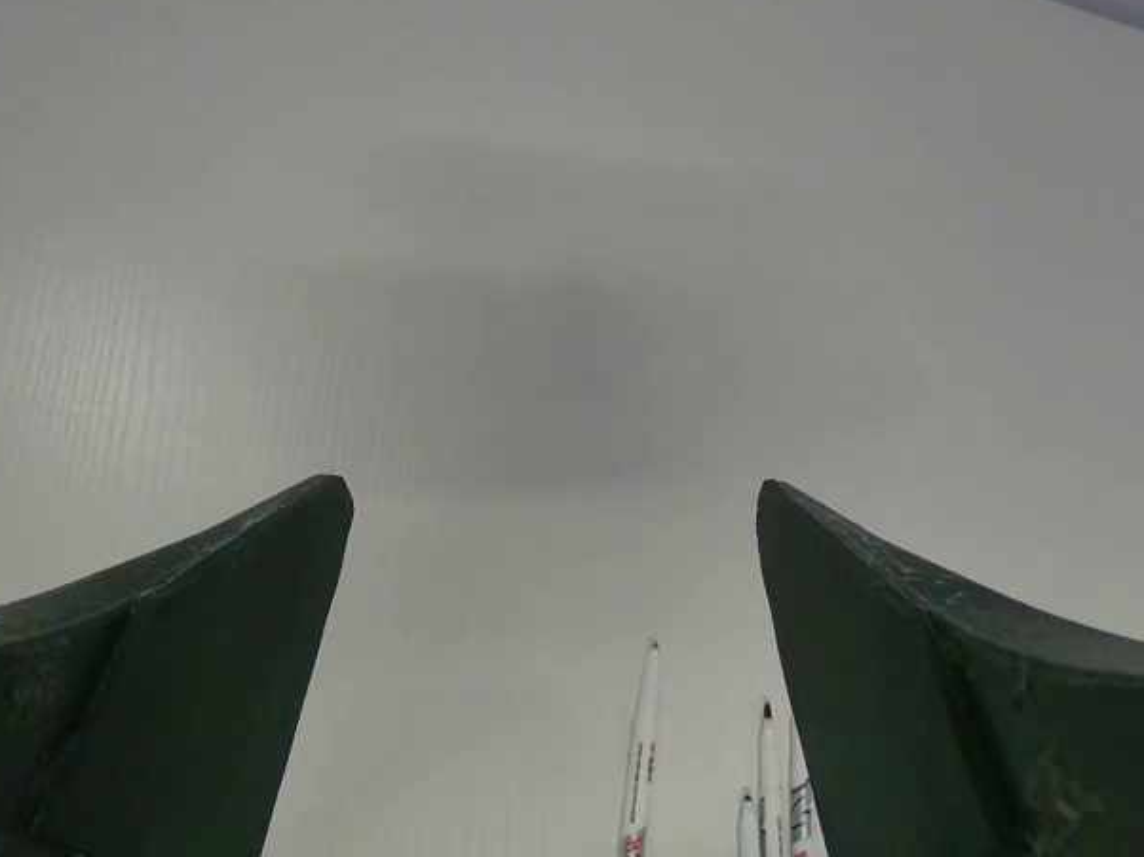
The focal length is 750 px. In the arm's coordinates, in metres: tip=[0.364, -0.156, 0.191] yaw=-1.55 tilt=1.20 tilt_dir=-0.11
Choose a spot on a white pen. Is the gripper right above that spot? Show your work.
White pen: at (633, 818)
Going straight down, the gripper lands at: (452, 571)
Gap right in the image ≈ 0.079 m
Gap up in the image ≈ -0.097 m
Image right, in the arm's axes = (cos(yaw), sin(yaw)) = (cos(-1.55), sin(-1.55)) = (0.021, -1.000)
Image up, in the arm's axes = (-sin(yaw), cos(yaw)) = (1.000, 0.021)
Move = gap right × image right + gap up × image up = 0.079 × (0.021, -1.000) + (-0.097) × (1.000, 0.021) = (-0.095, -0.081) m
New position = tip + move = (0.364, -0.156) + (-0.095, -0.081) = (0.269, -0.237) m
Length of the move = √((-0.095)² + (-0.081)²) = 0.125 m
Lined up (within 0.02 m)? 0.125 ≥ 0.02, so no
